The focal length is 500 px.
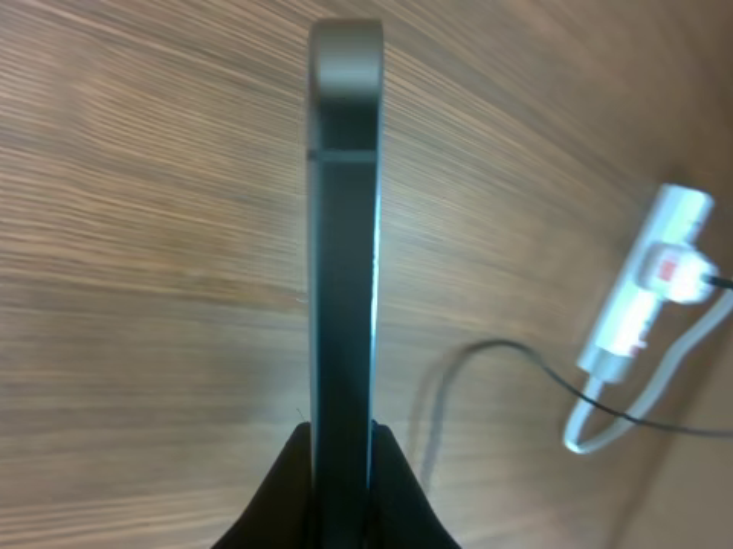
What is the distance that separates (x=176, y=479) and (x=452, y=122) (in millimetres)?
270

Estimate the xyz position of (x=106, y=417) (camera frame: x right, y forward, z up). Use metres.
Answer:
(-0.133, 0.245, -0.073)

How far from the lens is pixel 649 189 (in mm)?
470

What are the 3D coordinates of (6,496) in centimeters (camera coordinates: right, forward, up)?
(-17.5, 23.0, -10.8)

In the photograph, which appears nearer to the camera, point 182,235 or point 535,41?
point 182,235

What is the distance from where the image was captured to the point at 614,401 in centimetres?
60.0

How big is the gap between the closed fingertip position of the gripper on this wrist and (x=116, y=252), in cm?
17.2

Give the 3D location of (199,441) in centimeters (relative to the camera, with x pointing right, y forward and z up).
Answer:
(-9.7, 28.2, -9.7)

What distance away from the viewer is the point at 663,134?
1.476 feet

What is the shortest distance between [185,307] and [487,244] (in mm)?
219

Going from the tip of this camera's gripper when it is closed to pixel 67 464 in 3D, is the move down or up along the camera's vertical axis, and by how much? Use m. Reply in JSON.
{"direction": "down", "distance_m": 0.062}

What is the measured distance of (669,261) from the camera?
1.515ft

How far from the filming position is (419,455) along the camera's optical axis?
16.19 inches

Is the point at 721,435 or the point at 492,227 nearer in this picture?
the point at 492,227

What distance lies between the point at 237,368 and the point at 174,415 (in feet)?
0.137

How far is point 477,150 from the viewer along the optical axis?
32.6cm

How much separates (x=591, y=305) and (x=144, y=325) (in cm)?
40.8

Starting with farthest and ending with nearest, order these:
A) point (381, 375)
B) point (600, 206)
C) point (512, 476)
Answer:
point (512, 476), point (600, 206), point (381, 375)

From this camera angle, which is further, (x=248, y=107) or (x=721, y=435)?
(x=721, y=435)

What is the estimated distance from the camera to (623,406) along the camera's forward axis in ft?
2.048

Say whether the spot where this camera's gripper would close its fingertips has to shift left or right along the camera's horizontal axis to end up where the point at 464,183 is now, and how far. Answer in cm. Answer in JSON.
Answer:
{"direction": "right", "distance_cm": 6.9}

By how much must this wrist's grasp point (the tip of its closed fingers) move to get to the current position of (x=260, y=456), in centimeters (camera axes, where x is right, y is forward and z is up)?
(-6.3, 21.8, -8.3)

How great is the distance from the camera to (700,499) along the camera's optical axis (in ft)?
2.518

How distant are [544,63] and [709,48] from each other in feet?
0.718

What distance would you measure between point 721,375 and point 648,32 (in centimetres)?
60.4

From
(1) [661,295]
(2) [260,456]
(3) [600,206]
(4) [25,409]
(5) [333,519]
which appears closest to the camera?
(5) [333,519]

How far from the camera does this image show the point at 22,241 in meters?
0.197
